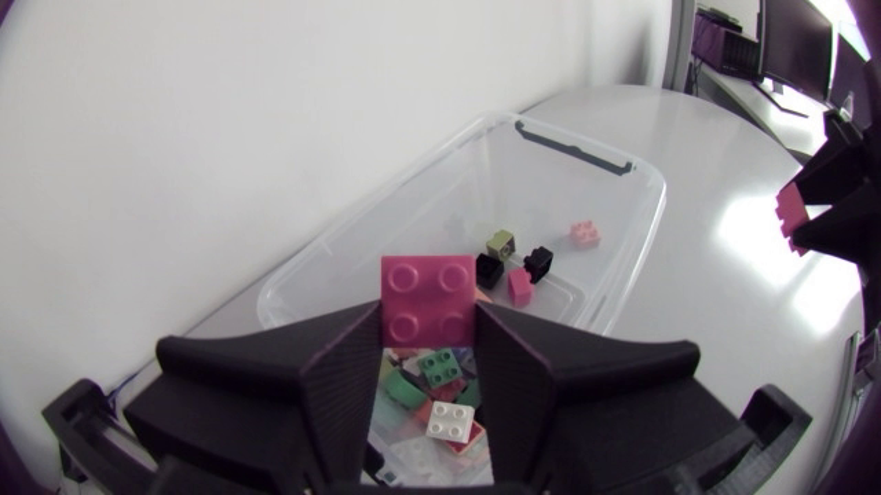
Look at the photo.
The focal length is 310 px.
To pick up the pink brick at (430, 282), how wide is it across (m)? approximately 0.030 m
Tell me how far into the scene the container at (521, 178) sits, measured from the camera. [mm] approximately 319 mm
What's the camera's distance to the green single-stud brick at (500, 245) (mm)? approximately 361 mm
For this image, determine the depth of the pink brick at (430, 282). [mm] approximately 100 mm
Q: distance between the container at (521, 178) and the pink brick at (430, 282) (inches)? approximately 9.8 in
